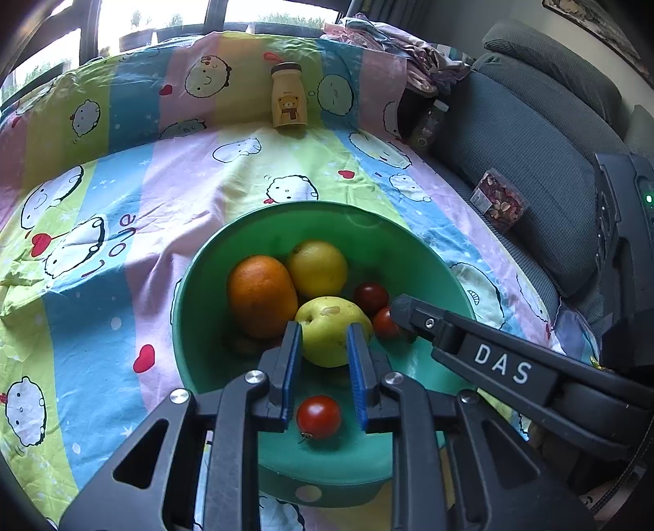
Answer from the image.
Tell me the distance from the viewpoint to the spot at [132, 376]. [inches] 5.7
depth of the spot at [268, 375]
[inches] 3.0
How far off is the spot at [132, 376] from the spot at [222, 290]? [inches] 4.5
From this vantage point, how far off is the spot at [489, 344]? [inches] 2.4
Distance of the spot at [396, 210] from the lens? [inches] 14.2
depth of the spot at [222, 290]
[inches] 6.6
